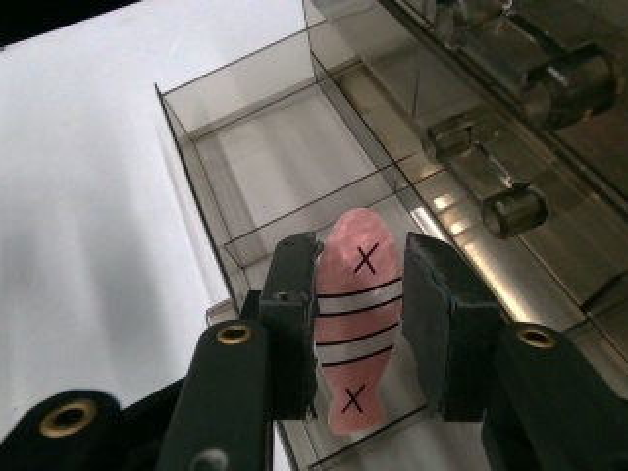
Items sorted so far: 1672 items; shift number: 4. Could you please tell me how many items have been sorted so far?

So far, 1672 items have been sorted.

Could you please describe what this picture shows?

A dark gripper holds a pink, fish-shaped object with black markings over a clear, divided drawer beside a white surface.

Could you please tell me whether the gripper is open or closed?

Closed around an object.

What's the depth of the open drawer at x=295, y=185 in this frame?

That's 17.4 cm.

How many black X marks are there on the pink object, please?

There are two black X marks on the pink object.

